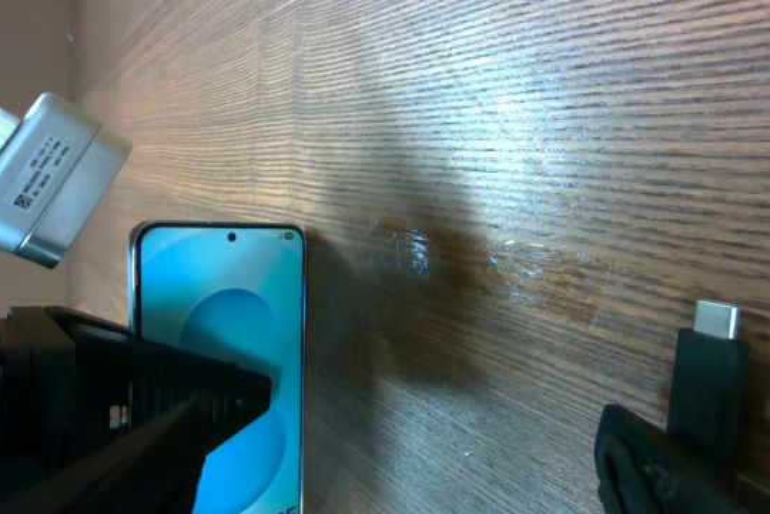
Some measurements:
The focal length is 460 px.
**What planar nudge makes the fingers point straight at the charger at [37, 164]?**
The planar move that aligns the end effector with the charger at [37, 164] is 8.9 centimeters to the left and 4.5 centimeters up.

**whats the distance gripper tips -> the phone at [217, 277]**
The gap from the gripper tips to the phone at [217, 277] is around 10.5 centimeters.

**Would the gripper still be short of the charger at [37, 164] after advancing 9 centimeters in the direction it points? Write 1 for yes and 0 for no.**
0

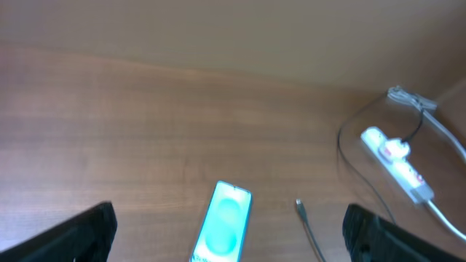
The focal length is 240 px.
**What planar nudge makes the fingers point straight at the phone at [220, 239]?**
The planar move that aligns the end effector with the phone at [220, 239] is 1.9 centimeters to the left and 23.9 centimeters down.

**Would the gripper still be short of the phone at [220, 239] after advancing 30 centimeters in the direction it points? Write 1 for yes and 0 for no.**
0

